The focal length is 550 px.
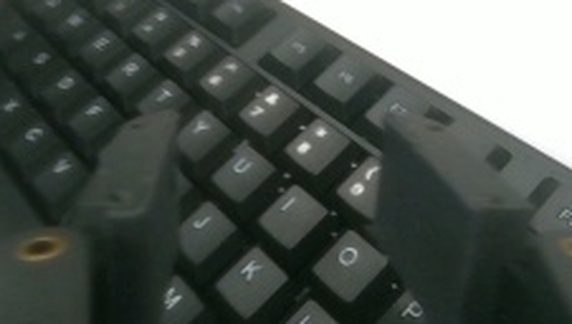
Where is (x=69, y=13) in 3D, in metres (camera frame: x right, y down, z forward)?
(-0.082, -0.056, 0.198)

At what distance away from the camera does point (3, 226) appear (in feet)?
0.514

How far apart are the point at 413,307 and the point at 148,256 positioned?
7.4 cm

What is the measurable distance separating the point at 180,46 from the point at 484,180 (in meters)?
0.125

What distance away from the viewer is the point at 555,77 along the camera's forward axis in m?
0.178

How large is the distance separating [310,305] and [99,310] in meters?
0.069

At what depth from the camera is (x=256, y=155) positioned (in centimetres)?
15.2

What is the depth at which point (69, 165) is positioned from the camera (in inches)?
6.37

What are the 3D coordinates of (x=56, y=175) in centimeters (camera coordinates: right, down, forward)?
(-6.9, 0.4, 16.1)

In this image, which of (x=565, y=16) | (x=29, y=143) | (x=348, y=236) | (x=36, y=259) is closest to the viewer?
(x=36, y=259)

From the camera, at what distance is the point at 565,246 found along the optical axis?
0.228 feet

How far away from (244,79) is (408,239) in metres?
0.091

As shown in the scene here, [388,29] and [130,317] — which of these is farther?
[388,29]

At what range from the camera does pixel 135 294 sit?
0.072 meters

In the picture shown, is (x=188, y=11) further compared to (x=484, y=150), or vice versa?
(x=188, y=11)

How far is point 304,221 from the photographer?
0.140 meters

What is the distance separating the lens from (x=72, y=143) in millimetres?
170

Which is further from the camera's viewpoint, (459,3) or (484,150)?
(459,3)

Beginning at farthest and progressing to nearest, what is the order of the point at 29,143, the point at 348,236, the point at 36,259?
the point at 29,143, the point at 348,236, the point at 36,259

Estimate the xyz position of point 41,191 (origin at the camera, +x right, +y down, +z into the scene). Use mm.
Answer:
(-73, 9, 159)

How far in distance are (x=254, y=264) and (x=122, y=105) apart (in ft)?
0.236

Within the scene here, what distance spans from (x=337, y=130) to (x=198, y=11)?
2.78 inches

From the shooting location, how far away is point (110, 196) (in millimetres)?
73
